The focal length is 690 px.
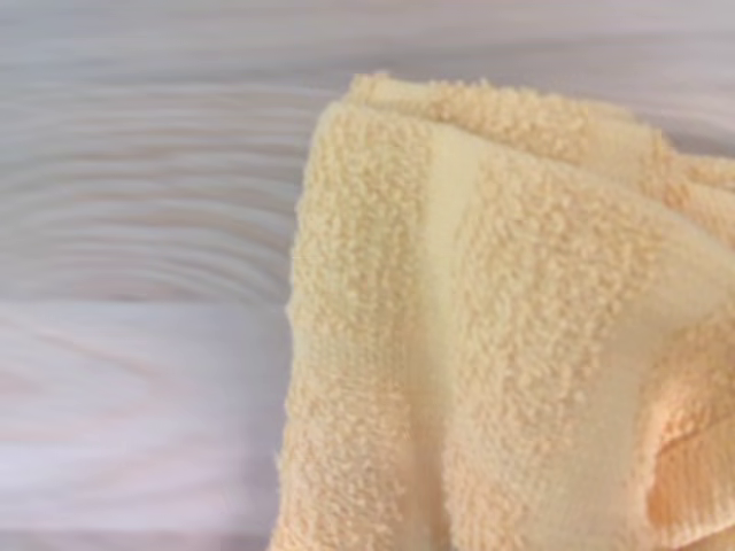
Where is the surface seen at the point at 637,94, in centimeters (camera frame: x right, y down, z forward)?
(6.4, -4.5, 16.9)

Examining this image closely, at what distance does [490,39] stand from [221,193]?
7.6cm

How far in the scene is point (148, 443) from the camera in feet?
0.543

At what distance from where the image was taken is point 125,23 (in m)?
0.170

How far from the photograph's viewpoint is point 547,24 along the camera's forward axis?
0.559 feet

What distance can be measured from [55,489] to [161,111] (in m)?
0.094

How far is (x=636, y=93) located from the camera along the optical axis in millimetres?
169

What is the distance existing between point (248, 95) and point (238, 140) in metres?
0.011

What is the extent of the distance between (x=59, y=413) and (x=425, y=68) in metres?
0.121

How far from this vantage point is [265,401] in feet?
0.544

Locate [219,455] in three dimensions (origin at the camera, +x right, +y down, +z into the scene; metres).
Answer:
(-0.038, 0.042, 0.165)

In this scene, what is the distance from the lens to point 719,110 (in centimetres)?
16.9

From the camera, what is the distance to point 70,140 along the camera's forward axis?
6.63 inches

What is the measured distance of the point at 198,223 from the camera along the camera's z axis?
16.7 cm
